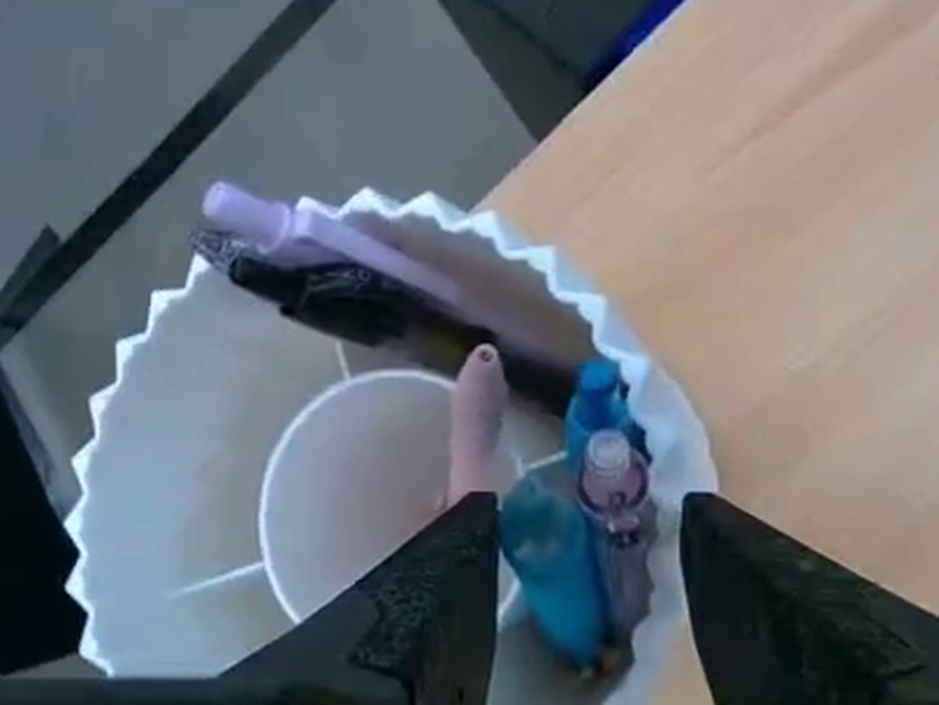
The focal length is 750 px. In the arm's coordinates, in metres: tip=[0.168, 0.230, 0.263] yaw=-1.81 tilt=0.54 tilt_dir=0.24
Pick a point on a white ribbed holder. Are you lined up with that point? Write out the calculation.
White ribbed holder: pixel (226, 388)
Where the gripper would land: (673, 509)
Error right in the picture ≈ -0.086 m
Error up in the picture ≈ 0.026 m
Picture right, in the arm's axes = (cos(yaw), sin(yaw)) = (cos(-1.81), sin(-1.81)) = (-0.237, -0.972)
Picture up, in the arm's axes = (-sin(yaw), cos(yaw)) = (0.972, -0.237)
Move = error right · picture right + error up · picture up = -0.086 · (-0.237, -0.972) + 0.026 · (0.972, -0.237) = (0.046, 0.077) m
Goal = tip + move = (0.168, 0.230) + (0.046, 0.077) = (0.214, 0.307) m
Length of the move = √(0.046² + 0.077²) = 0.090 m
Lined up (within 0.02 m)? 0.090 ≥ 0.02, so no
